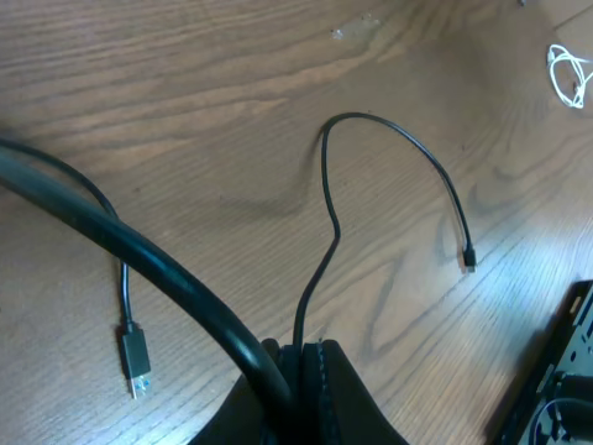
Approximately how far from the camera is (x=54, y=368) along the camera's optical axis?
230 mm

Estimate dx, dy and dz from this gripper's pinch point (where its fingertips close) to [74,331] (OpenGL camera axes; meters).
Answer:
(-0.133, -0.032, -0.145)

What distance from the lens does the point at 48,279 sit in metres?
0.240

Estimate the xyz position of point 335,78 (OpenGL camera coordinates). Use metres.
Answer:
(0.040, 0.146, -0.407)

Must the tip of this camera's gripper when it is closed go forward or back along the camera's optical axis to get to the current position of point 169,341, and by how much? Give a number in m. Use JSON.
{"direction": "forward", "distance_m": 0.170}

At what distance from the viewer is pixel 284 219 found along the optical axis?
33.4 centimetres

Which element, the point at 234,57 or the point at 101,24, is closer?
the point at 101,24

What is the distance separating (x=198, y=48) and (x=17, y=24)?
0.124m

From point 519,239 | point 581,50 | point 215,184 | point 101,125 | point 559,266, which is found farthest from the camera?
point 581,50

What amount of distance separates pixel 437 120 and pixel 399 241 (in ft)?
0.580

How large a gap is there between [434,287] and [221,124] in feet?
0.850

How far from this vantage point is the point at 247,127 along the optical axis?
0.339m

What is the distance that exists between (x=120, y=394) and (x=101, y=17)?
0.265 metres

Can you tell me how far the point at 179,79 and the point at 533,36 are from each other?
0.650 metres

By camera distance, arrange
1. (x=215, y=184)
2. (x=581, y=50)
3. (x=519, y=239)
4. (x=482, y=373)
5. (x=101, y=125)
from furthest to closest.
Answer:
(x=581, y=50) → (x=519, y=239) → (x=482, y=373) → (x=215, y=184) → (x=101, y=125)

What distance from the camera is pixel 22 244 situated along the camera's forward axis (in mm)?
238

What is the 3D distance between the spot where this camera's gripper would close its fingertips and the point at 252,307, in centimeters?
21.0

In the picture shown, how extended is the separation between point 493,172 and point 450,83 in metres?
0.127

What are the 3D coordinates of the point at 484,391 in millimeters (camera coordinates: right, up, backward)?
(192, -172, -403)

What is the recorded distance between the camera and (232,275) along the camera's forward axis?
0.299m

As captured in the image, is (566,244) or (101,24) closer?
(101,24)

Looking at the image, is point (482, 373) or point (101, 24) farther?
point (482, 373)

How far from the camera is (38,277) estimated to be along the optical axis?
0.780 feet

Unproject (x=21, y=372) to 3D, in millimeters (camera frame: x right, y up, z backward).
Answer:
(-153, -83, -222)

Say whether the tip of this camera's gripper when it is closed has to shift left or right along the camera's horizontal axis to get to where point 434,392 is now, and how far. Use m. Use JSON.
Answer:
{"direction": "right", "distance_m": 0.128}

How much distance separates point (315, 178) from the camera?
0.361 meters

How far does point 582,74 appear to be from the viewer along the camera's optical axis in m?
0.742
